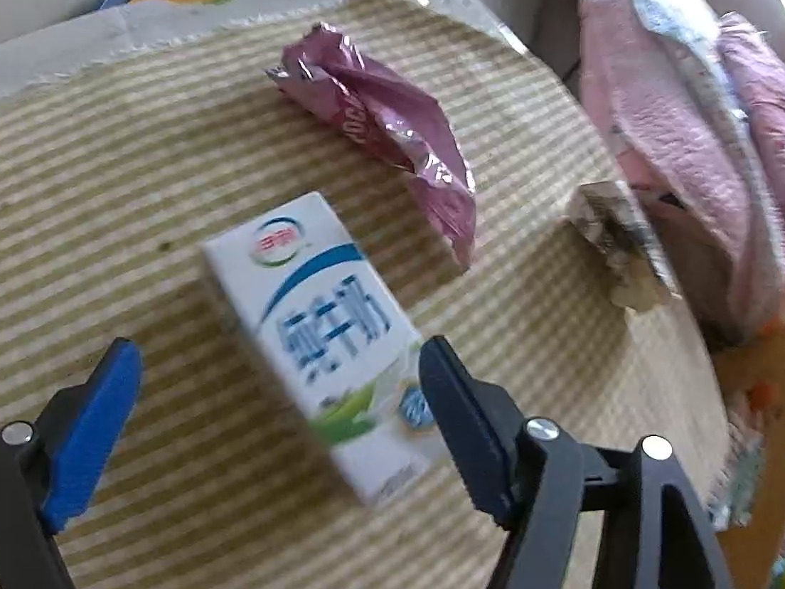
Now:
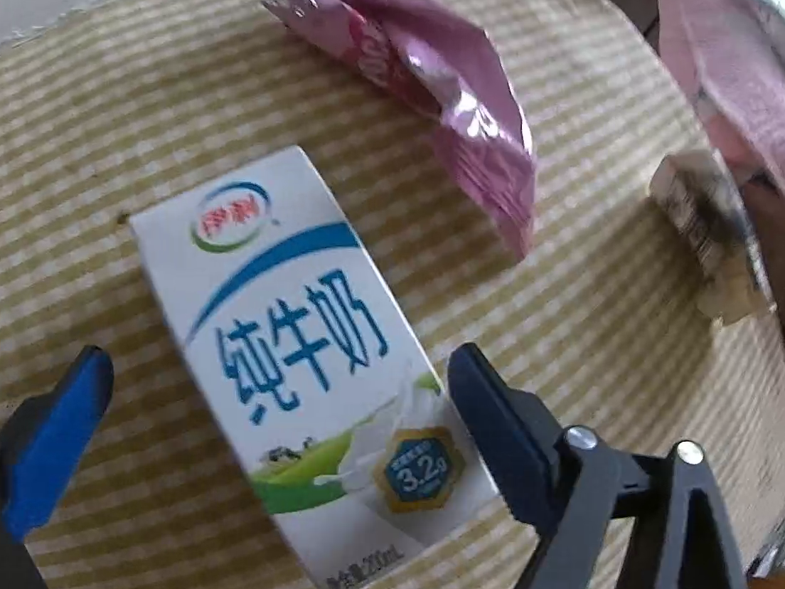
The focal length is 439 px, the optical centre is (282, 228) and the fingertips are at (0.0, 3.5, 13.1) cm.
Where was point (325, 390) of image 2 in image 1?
[353, 356]
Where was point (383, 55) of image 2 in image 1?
[361, 119]
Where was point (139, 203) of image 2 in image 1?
[179, 234]
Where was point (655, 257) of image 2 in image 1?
[571, 264]
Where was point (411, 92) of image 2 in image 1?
[382, 147]
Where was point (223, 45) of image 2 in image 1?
[232, 104]
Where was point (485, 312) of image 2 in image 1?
[443, 309]
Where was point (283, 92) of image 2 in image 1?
[284, 146]
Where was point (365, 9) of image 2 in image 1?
[346, 81]
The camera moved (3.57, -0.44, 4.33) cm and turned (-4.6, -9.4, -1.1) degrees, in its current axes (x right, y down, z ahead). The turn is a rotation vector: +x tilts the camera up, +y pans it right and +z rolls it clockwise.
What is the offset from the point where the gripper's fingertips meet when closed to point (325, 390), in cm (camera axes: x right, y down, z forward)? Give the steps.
Same point in image 1: (353, 356)
Lens distortion: small
With the camera's turn undone = (353, 356) rotated by (4.6, 9.4, 1.1) degrees = (425, 325)
Parallax in x = 425 - 325 = 100 px
Pixels from centre = 425 - 282 = 143 px
Depth = (focal length * move right - pixels from centre * move ahead) / parallax = (439 * 3.57 - 143 * 4.33) / 100 = (1567.23 - 619.19) / 100 = 948.04 / 100 = 9.5 cm
Right of the camera ≈ 1.0 cm
Down from the camera ≈ 3.7 cm
From the fingertips = (right, down, depth) - fingertips = (1.0, 3.7, 9.5) - (0.0, 3.5, 13.1) = (1.0, 0.2, -3.6) cm
If I closed now, would that point be between the fingertips? maybe
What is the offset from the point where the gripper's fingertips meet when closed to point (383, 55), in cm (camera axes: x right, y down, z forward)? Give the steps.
Same point in image 1: (361, 119)
Lens distortion: small
With the camera's turn undone = (361, 119) rotated by (4.6, 9.4, 1.1) degrees = (444, 77)
Parallax in x = 444 - 383 = 61 px
Pixels from centre = 444 - 282 = 162 px
Depth = (focal length * move right - pixels from centre * move ahead) / parallax = (439 * 3.57 - 162 * 4.33) / 61 = (1567.23 - 701.46) / 61 = 865.77 / 61 = 14.2 cm
Right of the camera ≈ 3.5 cm
Down from the camera ≈ -6.0 cm
From the fingertips = (right, down, depth) - fingertips = (3.5, -6.0, 14.2) - (0.0, 3.5, 13.1) = (3.5, -9.5, 1.1) cm
If I closed now, would that point be between the fingertips? no
